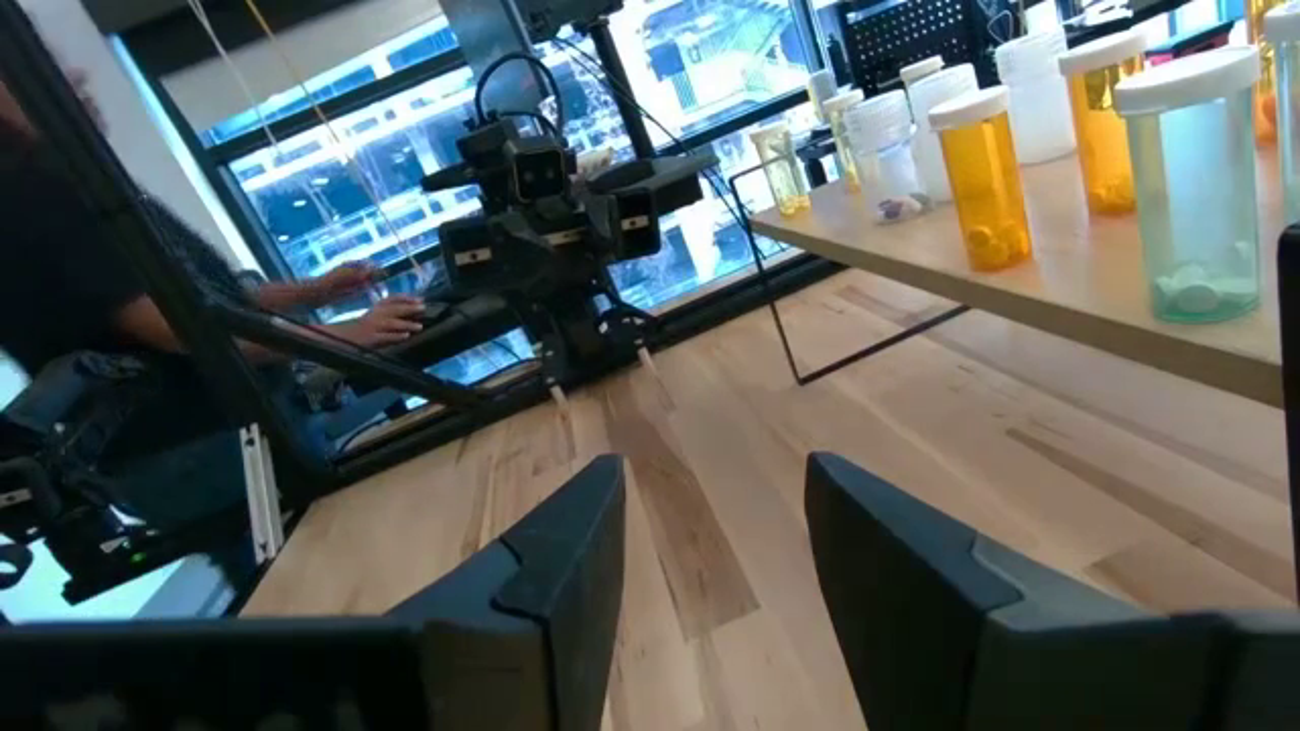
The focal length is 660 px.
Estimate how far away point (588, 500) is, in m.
0.085
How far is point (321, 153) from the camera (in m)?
3.406
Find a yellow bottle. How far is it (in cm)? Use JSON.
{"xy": [967, 120], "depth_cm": 22.0}
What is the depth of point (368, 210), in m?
3.534
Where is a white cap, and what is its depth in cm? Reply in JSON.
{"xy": [1207, 74], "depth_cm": 14.7}
